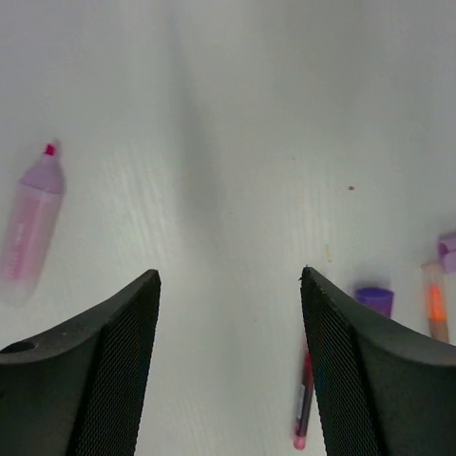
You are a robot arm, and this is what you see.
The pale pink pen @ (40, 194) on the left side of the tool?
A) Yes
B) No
A
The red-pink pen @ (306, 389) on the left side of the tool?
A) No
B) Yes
A
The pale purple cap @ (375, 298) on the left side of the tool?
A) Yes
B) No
B
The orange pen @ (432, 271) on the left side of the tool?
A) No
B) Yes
A
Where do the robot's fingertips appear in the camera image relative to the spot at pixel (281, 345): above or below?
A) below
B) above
B
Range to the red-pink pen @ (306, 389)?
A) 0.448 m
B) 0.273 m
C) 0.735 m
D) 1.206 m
B
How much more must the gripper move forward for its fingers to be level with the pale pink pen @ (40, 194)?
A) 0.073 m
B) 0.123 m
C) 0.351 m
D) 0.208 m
A
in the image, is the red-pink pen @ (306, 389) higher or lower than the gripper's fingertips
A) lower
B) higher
A
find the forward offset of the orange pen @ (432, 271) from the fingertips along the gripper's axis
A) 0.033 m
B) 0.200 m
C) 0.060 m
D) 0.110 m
C
